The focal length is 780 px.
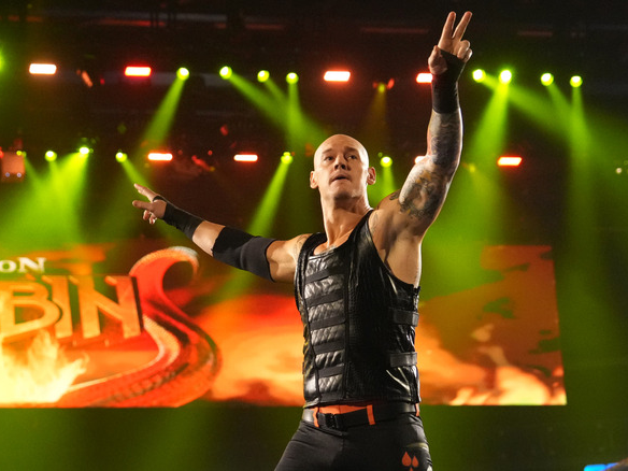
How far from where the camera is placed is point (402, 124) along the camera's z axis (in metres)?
8.99

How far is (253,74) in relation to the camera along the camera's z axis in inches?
333

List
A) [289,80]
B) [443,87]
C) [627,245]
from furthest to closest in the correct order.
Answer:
[627,245]
[289,80]
[443,87]

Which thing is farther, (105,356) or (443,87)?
(105,356)

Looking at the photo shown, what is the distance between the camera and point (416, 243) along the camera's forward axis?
10.1 ft

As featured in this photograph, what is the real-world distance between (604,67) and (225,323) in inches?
203

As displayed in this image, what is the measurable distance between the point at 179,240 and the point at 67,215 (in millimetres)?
1386

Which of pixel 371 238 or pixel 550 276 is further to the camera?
pixel 550 276

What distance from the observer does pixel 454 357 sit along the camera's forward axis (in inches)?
362

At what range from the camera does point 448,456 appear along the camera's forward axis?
375 inches

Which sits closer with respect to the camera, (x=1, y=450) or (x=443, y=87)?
(x=443, y=87)

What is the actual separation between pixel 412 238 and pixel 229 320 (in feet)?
20.7

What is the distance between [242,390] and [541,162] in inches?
181

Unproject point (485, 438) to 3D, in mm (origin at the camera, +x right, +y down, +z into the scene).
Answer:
(2090, 2472, 9616)

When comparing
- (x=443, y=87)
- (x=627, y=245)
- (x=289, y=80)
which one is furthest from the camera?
(x=627, y=245)

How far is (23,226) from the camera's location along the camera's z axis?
9190 millimetres

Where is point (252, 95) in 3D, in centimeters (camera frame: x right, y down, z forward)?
(-70, -158, 880)

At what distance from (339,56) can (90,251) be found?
12.1 feet

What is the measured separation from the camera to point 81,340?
346 inches

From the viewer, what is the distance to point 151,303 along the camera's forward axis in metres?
9.05

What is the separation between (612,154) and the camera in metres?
9.77

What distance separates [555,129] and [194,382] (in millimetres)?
5186

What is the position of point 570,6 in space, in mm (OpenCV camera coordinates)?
(2752, -2454, 8493)
